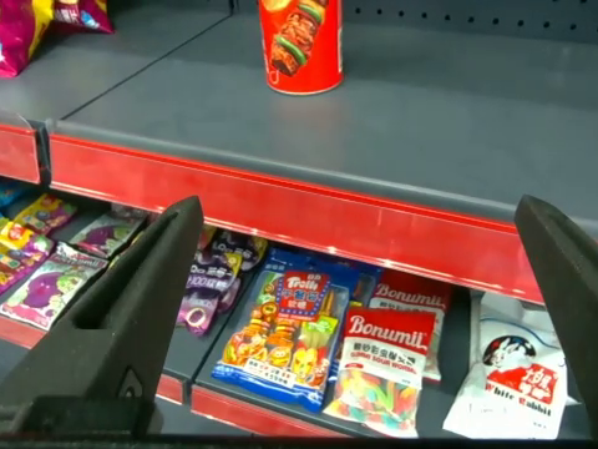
From where this photo was taken, how far away is the canister near (x=300, y=46)?
30.1 centimeters.
So which is further, the surface at (x=373, y=203) or the surface at (x=348, y=373)?
The surface at (x=348, y=373) is further.
How much more distant from the viewpoint is the surface at (x=259, y=271) than the surface at (x=432, y=173)?
Looks like 50.4 centimeters.
The surface at (x=477, y=334) further away than the surface at (x=533, y=130)?
Yes
What depth would a depth sensor at the camera report for the surface at (x=344, y=302)?
I'd say 64.6 centimeters.
Not the pixel distance, the real one: how far is the canister near (x=300, y=46) from the surface at (x=477, y=334)?
The distance is about 49.7 centimeters.
How far off is the surface at (x=432, y=173) from the surface at (x=533, y=130)?
9.7 centimeters or so.
In the actual world, the surface at (x=348, y=373) is how far from the surface at (x=344, y=302)?
Approximately 11.8 centimeters.
